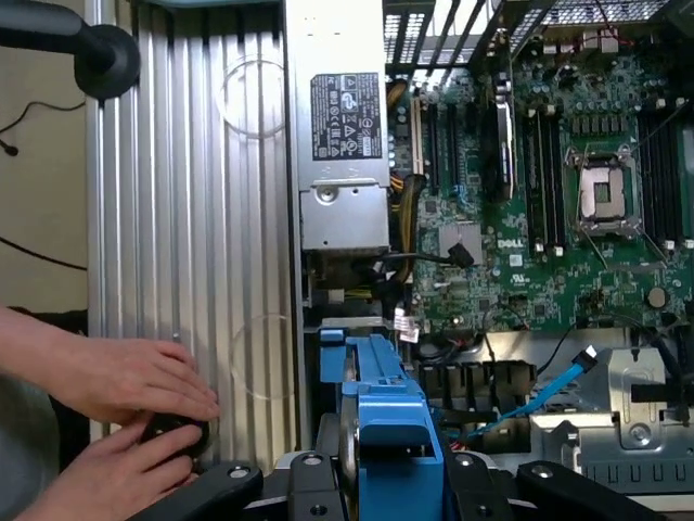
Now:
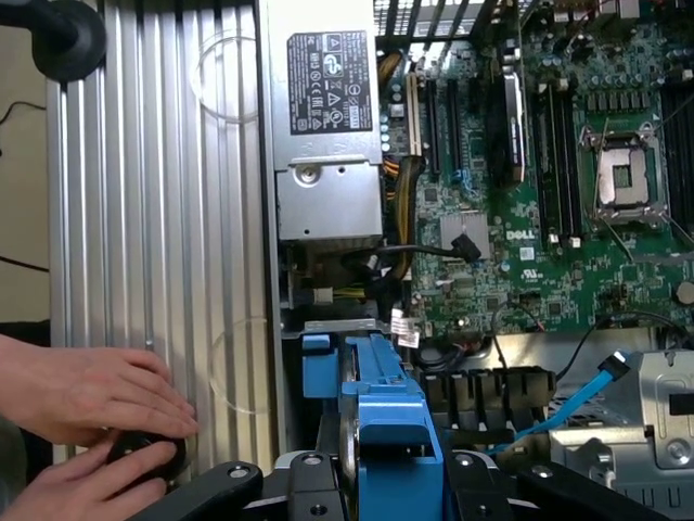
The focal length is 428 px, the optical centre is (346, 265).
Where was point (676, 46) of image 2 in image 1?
[651, 76]
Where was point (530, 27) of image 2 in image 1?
[522, 57]
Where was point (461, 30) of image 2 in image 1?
[460, 59]
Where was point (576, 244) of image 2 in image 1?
[559, 253]
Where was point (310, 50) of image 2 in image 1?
[330, 89]
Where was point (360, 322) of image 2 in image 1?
[369, 319]
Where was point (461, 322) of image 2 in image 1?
[456, 321]
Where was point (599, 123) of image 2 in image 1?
[582, 144]
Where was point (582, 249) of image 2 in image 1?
[565, 257]
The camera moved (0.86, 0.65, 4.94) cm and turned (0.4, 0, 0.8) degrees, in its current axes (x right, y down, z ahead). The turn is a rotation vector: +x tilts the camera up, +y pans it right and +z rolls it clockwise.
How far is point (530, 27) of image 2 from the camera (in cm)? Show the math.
Same point in image 1: (522, 57)
Lens distortion: small
Corrected for the turn = (522, 57) rotated by (-0.4, 0, -0.8) degrees = (519, 58)
Parallax in y = 58 - 27 = 31 px
Pixels from centre = 58 - 265 = -207 px
Depth = (focal length * move down - pixels from centre * move ahead) / parallax = (428 * 0.65 - (-207) * 4.94) / 31 = (278.2 - (-1022.58)) / 31 = 1300.78 / 31 = 42.0 cm
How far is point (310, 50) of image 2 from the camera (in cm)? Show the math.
Same point in image 1: (330, 89)
Lens distortion: small
Corrected for the turn = (330, 89) rotated by (-0.4, 0, -0.8) degrees = (328, 93)
Parallax in y = 93 - 50 = 43 px
Pixels from centre = 93 - 265 = -172 px
Depth = (focal length * move down - pixels from centre * move ahead) / parallax = (428 * 0.65 - (-172) * 4.94) / 43 = (278.2 - (-849.68)) / 43 = 1127.88 / 43 = 26.2 cm
